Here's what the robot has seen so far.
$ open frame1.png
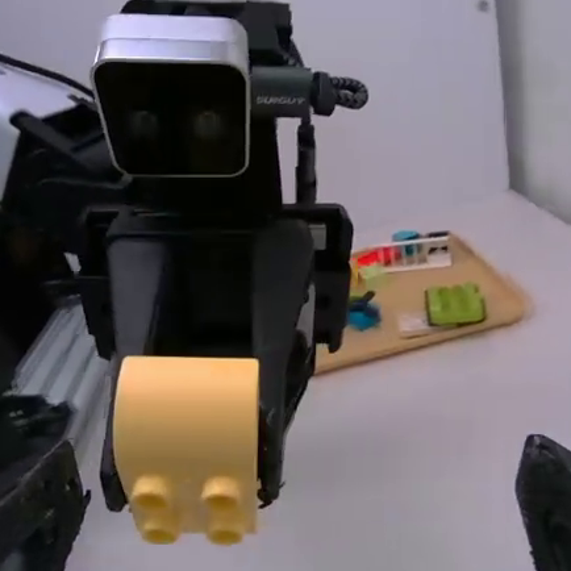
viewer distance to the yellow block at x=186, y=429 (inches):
4.5
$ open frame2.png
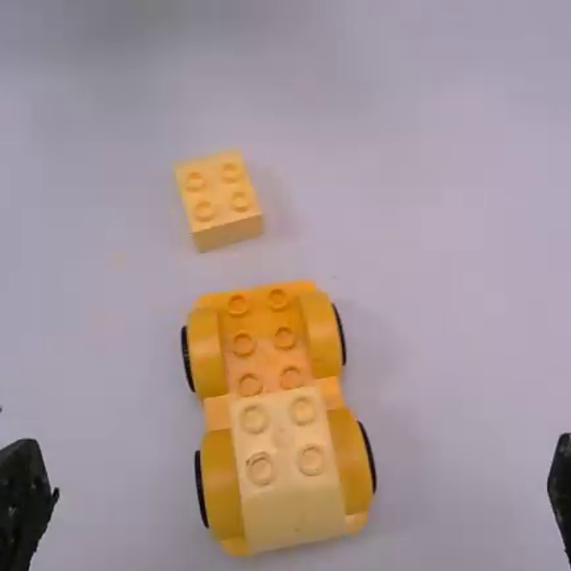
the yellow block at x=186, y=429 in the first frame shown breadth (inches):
1.3
